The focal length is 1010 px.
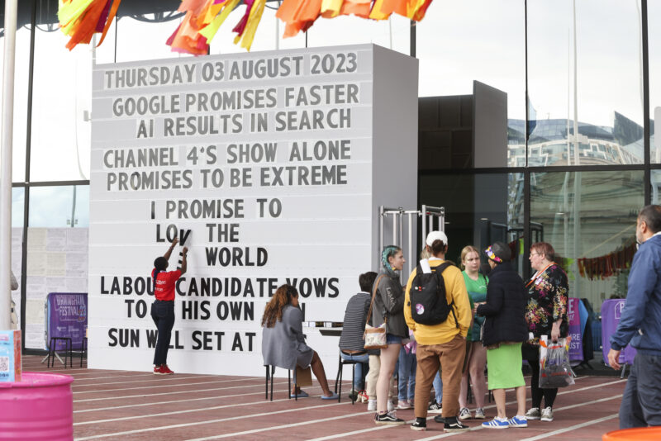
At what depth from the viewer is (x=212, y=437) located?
29.4 feet

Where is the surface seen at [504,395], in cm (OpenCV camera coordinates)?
(167, 168, 977)

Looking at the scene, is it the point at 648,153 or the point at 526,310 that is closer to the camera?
the point at 526,310

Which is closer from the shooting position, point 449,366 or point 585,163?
point 449,366

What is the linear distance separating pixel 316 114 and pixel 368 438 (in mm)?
6443

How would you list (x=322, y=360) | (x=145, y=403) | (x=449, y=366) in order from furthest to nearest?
(x=322, y=360) → (x=145, y=403) → (x=449, y=366)

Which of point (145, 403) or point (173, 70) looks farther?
point (173, 70)

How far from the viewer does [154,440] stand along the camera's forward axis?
28.7ft

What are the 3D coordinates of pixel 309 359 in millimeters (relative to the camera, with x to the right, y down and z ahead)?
(-248, 1640, 11953)

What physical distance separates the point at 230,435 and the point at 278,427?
2.22ft

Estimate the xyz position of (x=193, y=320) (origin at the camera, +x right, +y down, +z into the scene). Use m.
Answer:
(-2.01, 1.48, 14.91)

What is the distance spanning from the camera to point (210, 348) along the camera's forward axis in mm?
14781

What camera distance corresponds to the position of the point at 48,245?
18.3 meters

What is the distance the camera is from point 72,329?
650 inches

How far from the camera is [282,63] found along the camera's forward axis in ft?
48.4

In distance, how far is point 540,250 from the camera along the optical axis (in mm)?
9977

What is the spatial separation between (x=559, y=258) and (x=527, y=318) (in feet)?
19.0

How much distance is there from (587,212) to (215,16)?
10.1 meters

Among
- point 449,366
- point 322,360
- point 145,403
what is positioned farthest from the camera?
point 322,360

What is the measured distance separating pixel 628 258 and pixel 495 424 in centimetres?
642

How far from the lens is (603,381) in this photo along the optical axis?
14438 millimetres

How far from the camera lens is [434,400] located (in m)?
11.4

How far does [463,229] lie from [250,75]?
4.13 meters
